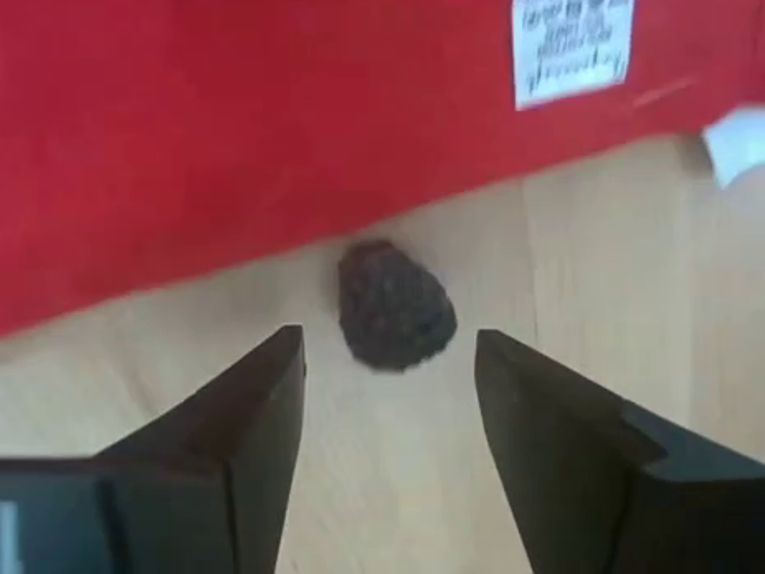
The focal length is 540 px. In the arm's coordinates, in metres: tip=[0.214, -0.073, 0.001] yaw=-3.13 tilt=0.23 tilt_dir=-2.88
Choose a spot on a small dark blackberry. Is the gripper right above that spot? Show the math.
Small dark blackberry: pixel (399, 315)
Going straight down, the gripper lands at: (386, 359)
Offset right in the image ≈ 0.002 m
Offset up in the image ≈ 0.009 m
Image right, in the arm's axes = (cos(yaw), sin(yaw)) = (cos(-3.13), sin(-3.13)) = (-1.000, -0.012)
Image up, in the arm's axes = (-sin(yaw), cos(yaw)) = (0.012, -1.000)
Move = offset right × image right + offset up × image up = 0.002 × (-1.000, -0.012) + 0.009 × (0.012, -1.000) = (-0.002, -0.009) m
New position = tip + move = (0.214, -0.073) + (-0.002, -0.009) = (0.212, -0.082) m
Length of the move = √((-0.002)² + (-0.009)²) = 0.009 m
Lined up (within 0.02 m)? 0.009 < 0.02, so yes
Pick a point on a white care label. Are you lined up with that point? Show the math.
White care label: pixel (570, 12)
Going straight down, the gripper lands at: (386, 359)
Offset right in the image ≈ 0.037 m
Offset up in the image ≈ 0.069 m
Image right, in the arm's axes = (cos(yaw), sin(yaw)) = (cos(-3.13), sin(-3.13)) = (-1.000, -0.012)
Image up, in the arm's axes = (-sin(yaw), cos(yaw)) = (0.012, -1.000)
Move = offset right × image right + offset up × image up = 0.037 × (-1.000, -0.012) + 0.069 × (0.012, -1.000) = (-0.036, -0.069) m
New position = tip + move = (0.214, -0.073) + (-0.036, -0.069) = (0.178, -0.142) m
Length of the move = √((-0.036)² + (-0.069)²) = 0.078 m
Lined up (within 0.02 m)? 0.078 ≥ 0.02, so no
